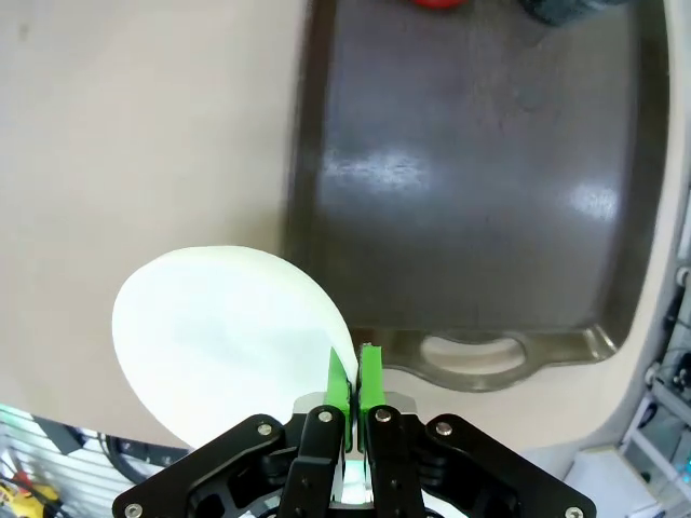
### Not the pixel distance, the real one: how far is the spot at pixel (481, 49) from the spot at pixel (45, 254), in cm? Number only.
35.9

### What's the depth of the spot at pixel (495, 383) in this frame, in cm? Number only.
26.5

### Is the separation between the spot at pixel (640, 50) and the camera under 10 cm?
No

